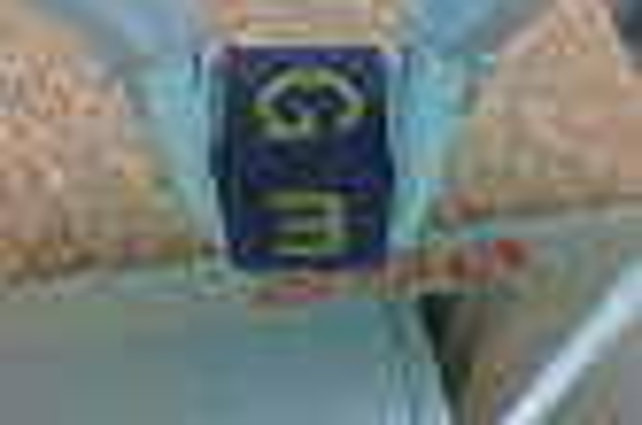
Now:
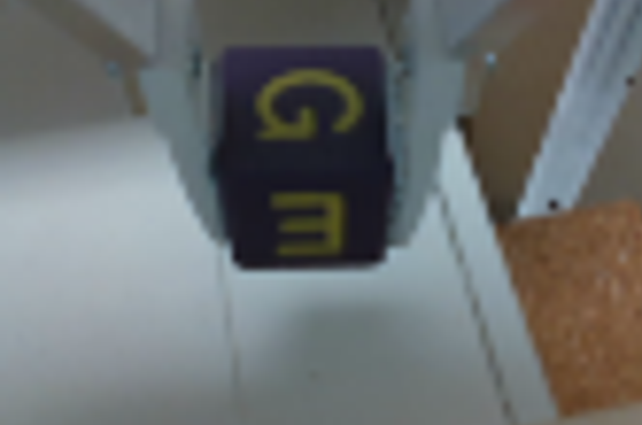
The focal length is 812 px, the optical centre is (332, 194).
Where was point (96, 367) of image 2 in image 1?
out of view
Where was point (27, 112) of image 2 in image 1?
[37, 393]
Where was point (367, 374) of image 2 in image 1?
out of view
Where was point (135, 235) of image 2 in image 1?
out of view
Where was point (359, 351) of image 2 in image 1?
out of view
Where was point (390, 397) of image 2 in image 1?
out of view
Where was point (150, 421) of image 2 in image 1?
out of view
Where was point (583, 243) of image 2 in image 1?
out of view
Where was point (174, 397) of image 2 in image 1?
out of view
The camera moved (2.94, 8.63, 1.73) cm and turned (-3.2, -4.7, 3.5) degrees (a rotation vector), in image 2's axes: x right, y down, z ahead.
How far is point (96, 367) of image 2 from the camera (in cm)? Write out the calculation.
Same point in image 1: out of view, so can't triangulate
Depth by eye ≈ 23.3 cm
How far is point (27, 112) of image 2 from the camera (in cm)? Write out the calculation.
Same point in image 1: (37, 393)
Lens distortion: small
With the camera's turn undone = (37, 393) rotated by (3.2, 4.7, -3.5) degrees = (124, 356)
Parallax in y = 356 − 112 = 244 px
Pixels from centre = 356 − 194 = 162 px
Depth = (focal length × move down − pixels from centre × move ahead) / parallax = (812 × 8.63 − 162 × 1.73) / 244 = (7007.56 − 280.26) / 244 = 6727.3 / 244 = 27.6 cm
